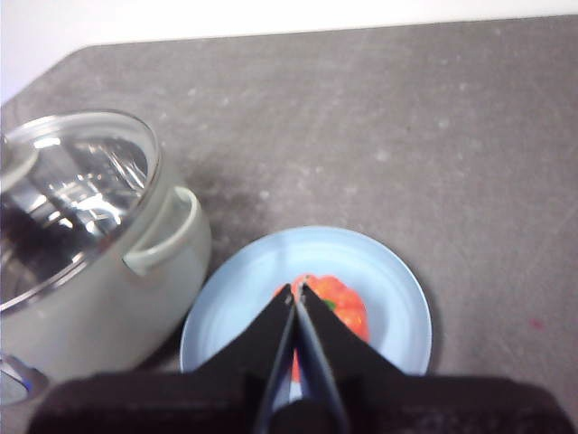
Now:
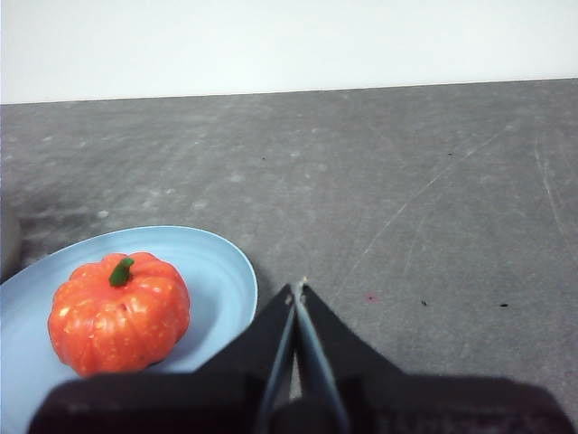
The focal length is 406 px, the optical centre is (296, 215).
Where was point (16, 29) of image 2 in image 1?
out of view
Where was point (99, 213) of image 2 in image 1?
[261, 194]
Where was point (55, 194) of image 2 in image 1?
[217, 167]
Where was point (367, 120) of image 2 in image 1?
[526, 72]
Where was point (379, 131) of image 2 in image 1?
[543, 92]
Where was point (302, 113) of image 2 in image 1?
[446, 59]
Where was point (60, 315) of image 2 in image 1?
hidden
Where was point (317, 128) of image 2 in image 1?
[466, 84]
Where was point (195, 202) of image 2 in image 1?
[346, 185]
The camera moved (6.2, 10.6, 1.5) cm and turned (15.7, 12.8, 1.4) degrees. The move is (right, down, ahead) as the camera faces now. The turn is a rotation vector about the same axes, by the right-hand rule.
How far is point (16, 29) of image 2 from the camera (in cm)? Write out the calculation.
In image 1: out of view, so can't triangulate
Estimated depth: about 76.1 cm
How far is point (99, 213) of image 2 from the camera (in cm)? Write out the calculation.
In image 1: (261, 194)
Lens distortion: small
With the camera's turn undone = (261, 194) rotated by (-15.7, -12.8, -1.4) degrees = (164, 311)
Shift in y = 311 - 213 = 98 px
Pixels from centre = 311 - 215 = 96 px
Depth = (focal length * move down - pixels from centre * move ahead) / shift = (406 * 10.6 - 96 * 1.5) / 98 = (4303.6 - 144) / 98 = 4159.6 / 98 = 42.4 cm
